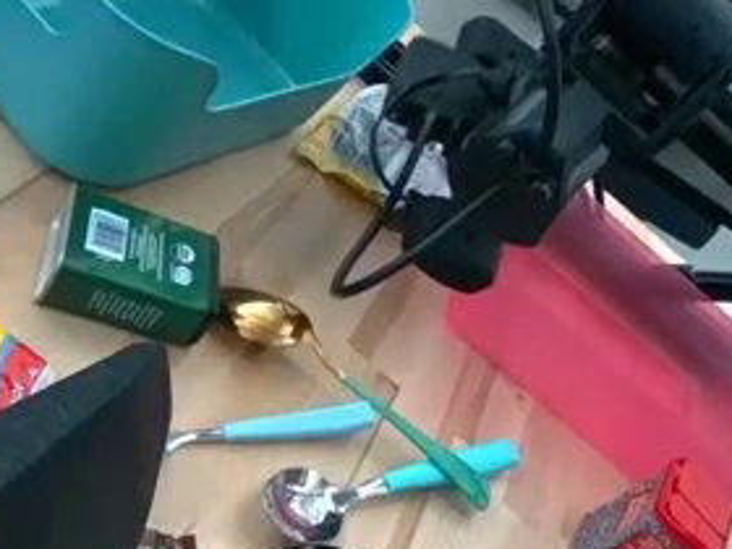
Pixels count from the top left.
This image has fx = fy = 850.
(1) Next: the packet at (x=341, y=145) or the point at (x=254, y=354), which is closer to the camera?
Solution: the point at (x=254, y=354)
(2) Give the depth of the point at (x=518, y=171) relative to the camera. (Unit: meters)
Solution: ~0.417 meters
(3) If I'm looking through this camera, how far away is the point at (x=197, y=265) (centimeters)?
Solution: ~43.9 centimeters
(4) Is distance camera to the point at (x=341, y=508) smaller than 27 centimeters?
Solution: nope
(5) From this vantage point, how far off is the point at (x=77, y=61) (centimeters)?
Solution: ~40.3 centimeters
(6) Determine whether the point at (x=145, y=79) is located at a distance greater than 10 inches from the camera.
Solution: yep
